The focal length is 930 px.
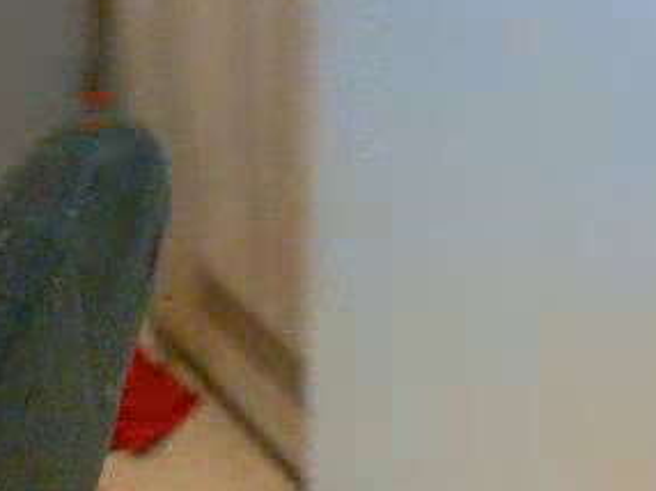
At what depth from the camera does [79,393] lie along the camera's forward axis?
0.077 metres

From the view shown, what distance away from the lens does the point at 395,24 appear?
35.5cm

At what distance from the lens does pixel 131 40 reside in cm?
88.7

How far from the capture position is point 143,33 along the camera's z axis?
868mm

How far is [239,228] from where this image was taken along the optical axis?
33.34 inches

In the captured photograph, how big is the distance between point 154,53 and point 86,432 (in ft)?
2.689

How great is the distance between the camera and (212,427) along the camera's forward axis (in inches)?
39.61

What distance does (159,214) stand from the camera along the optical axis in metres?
0.096

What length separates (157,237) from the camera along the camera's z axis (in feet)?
0.313

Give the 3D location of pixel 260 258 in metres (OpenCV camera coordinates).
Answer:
(-0.058, 0.009, 0.835)

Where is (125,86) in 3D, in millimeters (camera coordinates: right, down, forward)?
(-201, -159, 927)

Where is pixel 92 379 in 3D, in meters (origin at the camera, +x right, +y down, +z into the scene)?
(-0.019, 0.011, 0.079)

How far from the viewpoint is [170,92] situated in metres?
0.865

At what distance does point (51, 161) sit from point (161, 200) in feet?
0.049
